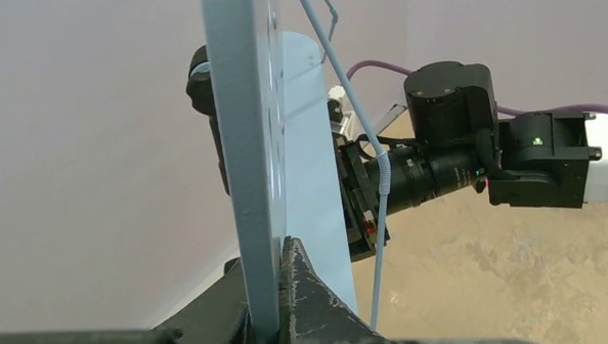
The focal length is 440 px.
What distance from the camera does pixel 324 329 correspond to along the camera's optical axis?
0.07 metres

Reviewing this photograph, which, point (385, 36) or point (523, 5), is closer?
point (523, 5)

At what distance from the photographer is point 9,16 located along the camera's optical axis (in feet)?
1.34

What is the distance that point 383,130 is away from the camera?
987 millimetres

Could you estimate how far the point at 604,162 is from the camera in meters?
0.34

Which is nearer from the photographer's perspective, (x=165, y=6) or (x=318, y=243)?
(x=318, y=243)

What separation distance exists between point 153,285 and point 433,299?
17.30 inches

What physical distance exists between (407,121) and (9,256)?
2.582 ft

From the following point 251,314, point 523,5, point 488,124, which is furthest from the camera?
point 523,5

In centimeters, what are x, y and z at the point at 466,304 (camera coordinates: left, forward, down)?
(-24.9, 67.3, 20.3)

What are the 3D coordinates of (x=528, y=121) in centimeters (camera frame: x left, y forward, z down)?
(-20.0, 38.9, -4.5)

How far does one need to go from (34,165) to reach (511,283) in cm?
68.2

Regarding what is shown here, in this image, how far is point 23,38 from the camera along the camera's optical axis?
0.42 meters

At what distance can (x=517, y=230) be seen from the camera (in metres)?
0.76

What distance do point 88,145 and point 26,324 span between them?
0.24 metres

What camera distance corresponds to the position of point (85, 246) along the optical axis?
568 millimetres

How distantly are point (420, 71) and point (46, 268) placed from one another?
494 millimetres

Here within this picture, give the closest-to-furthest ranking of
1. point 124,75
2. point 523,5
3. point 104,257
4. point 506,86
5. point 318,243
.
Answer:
point 318,243
point 124,75
point 104,257
point 523,5
point 506,86

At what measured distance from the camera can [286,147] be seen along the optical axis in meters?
0.30

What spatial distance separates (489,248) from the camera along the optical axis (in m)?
0.74

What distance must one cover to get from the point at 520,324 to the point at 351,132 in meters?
0.42

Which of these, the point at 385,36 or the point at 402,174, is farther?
the point at 385,36

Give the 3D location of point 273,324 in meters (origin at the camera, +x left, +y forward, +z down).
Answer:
(0.006, 0.084, 0.029)
